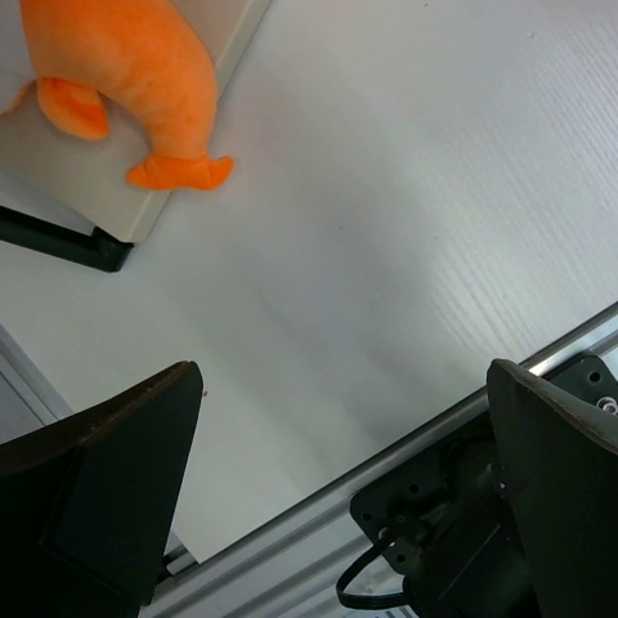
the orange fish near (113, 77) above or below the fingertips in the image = above
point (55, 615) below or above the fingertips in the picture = below
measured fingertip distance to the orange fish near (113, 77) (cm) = 20.0
